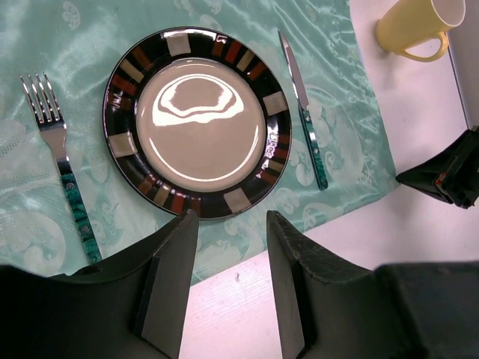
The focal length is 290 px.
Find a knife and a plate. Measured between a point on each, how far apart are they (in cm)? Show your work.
Knife: at (302, 112), depth ≈ 41.5 cm
Plate: at (201, 119), depth ≈ 35.0 cm
Offset across the image ≈ 13.7 cm
Depth offset = 41.5 − 35.0 = 6.5 cm
Straight-line distance = √(offset across the image² + depth offset²) = √(13.7² + 6.5²) = 15.2 cm
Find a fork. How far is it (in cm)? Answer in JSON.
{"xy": [63, 168], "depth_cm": 29.2}
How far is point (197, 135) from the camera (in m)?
0.347
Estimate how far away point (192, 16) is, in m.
0.356
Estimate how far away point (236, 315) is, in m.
0.362
